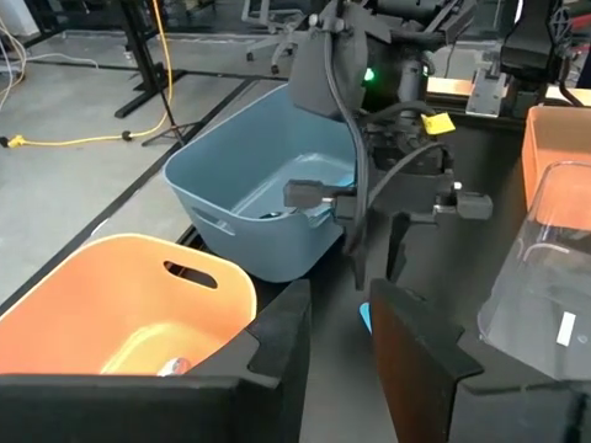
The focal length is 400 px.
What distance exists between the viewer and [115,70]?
3329mm

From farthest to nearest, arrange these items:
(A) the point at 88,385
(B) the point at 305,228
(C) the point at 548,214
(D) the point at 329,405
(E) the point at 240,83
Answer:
1. (E) the point at 240,83
2. (C) the point at 548,214
3. (B) the point at 305,228
4. (D) the point at 329,405
5. (A) the point at 88,385

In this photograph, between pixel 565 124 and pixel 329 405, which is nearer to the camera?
pixel 329 405

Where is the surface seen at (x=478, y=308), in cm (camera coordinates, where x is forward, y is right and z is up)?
(41.3, 19.2, -9.1)

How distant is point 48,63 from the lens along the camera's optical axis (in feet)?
11.99

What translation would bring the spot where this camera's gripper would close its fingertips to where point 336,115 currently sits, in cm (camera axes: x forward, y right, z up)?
(17.9, 1.8, 9.7)

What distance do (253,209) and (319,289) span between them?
0.17 metres

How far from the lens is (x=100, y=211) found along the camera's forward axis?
1945 millimetres

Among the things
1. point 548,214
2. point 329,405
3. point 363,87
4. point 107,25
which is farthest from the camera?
point 107,25

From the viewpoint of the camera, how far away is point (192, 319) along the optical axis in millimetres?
404

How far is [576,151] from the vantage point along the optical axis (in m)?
0.57

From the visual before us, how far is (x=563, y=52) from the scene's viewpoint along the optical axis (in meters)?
0.54

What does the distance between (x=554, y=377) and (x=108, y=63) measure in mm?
3882

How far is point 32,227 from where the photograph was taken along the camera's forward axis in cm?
192.1

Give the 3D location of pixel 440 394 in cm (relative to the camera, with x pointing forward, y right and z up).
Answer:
(6.3, 2.3, -2.8)

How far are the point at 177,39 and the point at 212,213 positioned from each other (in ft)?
12.71

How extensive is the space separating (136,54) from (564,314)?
2.92 metres

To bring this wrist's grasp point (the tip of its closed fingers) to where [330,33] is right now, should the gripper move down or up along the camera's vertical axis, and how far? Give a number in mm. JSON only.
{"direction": "up", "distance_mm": 152}

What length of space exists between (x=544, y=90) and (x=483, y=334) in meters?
0.43

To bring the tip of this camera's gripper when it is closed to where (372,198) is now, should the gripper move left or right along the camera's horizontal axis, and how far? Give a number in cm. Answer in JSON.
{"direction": "right", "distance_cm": 4.6}

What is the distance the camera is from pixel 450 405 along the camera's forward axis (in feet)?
0.20

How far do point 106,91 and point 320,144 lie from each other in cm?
295.1

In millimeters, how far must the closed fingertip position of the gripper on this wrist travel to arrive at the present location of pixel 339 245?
394

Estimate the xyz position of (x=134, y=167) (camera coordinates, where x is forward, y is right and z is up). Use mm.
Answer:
(2189, -877, 292)

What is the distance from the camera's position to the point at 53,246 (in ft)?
5.89

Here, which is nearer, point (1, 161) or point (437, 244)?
point (437, 244)

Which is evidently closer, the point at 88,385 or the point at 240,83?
the point at 88,385
